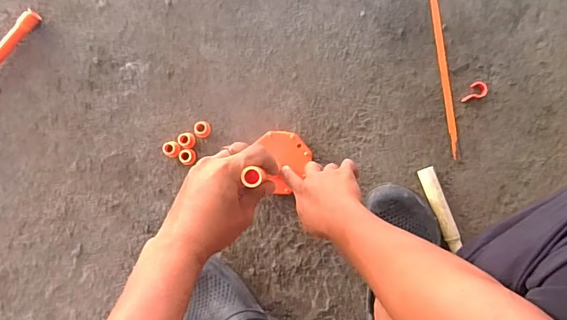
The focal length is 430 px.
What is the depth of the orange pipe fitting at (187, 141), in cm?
72.3
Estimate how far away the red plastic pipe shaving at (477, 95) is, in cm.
69.6
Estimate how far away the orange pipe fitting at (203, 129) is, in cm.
72.0
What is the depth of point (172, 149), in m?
0.714
